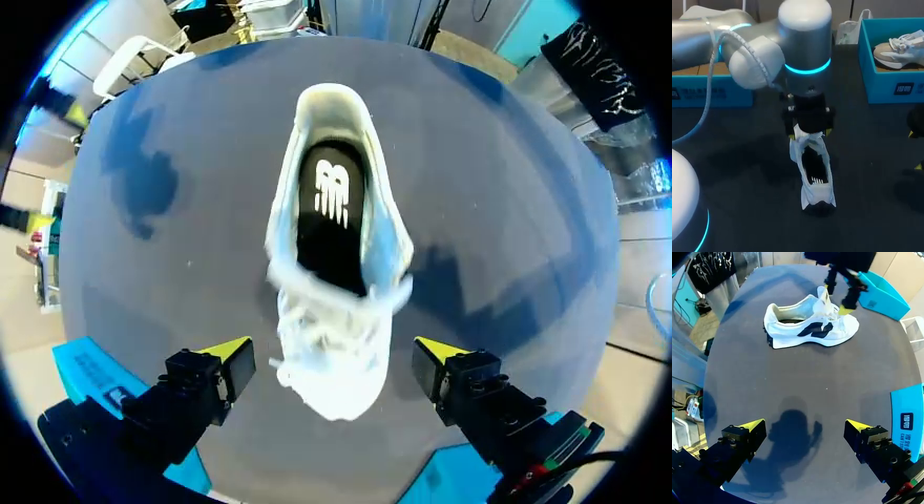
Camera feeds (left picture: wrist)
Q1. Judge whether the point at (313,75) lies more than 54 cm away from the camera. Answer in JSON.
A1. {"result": false}

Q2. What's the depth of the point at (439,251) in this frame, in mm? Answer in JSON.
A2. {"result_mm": 223}

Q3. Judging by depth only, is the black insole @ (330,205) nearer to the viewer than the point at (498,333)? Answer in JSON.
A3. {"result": true}

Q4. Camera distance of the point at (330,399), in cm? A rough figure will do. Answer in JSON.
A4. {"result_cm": 17}

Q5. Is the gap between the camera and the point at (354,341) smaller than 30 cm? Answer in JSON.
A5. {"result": true}

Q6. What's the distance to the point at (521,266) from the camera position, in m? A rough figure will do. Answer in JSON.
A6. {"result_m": 0.22}

